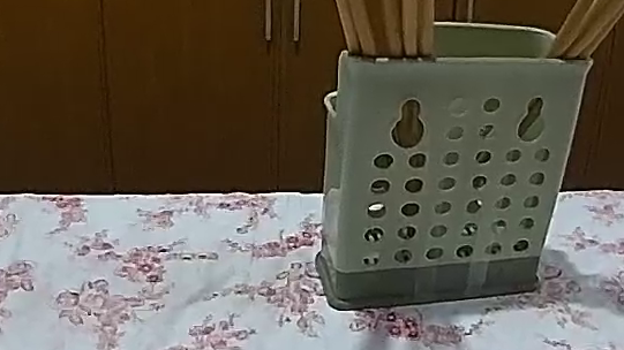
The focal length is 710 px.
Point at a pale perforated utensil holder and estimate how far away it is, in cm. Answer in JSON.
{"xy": [451, 151], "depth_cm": 34.4}
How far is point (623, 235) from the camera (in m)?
0.444
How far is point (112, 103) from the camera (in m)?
1.534
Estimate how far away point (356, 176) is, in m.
0.345
